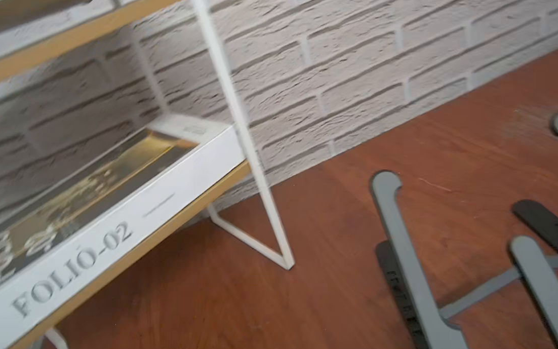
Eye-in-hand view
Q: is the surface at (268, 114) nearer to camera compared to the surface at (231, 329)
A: no
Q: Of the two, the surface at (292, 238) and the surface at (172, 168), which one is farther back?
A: surface at (292, 238)
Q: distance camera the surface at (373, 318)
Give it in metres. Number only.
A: 0.367
